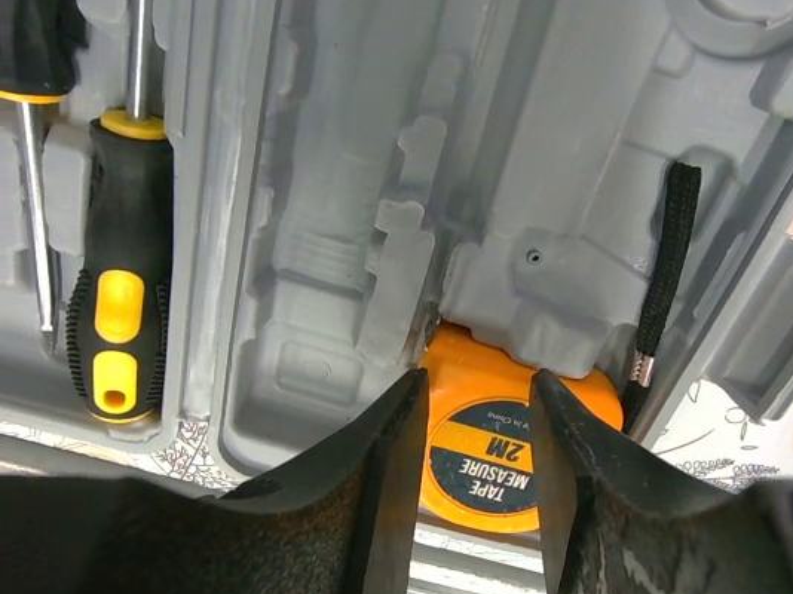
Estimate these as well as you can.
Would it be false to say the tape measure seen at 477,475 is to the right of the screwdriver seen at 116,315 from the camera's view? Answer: No
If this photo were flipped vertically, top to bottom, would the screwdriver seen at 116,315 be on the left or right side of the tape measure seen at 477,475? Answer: Left
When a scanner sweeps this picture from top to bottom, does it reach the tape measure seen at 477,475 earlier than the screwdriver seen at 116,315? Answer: No
